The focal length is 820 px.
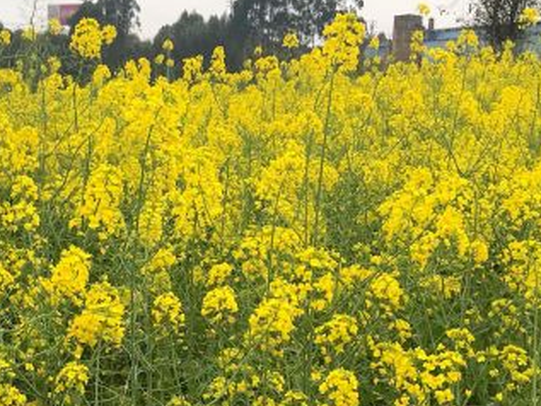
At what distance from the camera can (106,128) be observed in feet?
15.6

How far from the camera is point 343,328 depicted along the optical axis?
2.98m

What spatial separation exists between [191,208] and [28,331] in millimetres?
1317

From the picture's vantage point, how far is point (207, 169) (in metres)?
3.94

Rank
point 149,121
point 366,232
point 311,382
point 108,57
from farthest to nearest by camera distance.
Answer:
point 108,57 > point 366,232 > point 149,121 > point 311,382

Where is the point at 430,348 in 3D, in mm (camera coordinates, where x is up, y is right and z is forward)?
(-636, 686, 3776)

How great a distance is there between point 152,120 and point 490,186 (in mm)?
2208

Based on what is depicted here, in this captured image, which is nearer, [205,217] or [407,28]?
[205,217]

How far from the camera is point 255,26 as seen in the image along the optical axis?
134ft

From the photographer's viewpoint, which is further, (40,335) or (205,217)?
(205,217)

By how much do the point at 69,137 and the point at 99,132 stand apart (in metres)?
0.57

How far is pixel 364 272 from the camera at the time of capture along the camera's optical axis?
358cm

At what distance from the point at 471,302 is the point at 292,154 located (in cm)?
118

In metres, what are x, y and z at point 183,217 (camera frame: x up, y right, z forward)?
(-0.06, -0.39, 3.63)

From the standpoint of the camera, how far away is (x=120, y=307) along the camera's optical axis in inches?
101

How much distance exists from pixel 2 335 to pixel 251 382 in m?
1.09

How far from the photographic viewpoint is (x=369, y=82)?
10023 millimetres

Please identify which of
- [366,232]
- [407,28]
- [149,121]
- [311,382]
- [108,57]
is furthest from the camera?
[407,28]

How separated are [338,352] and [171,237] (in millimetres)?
1105

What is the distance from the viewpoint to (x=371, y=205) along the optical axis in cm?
527

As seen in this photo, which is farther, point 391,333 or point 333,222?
point 333,222

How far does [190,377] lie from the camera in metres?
3.08

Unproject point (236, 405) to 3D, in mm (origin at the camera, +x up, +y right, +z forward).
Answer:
(-787, -140, 3252)
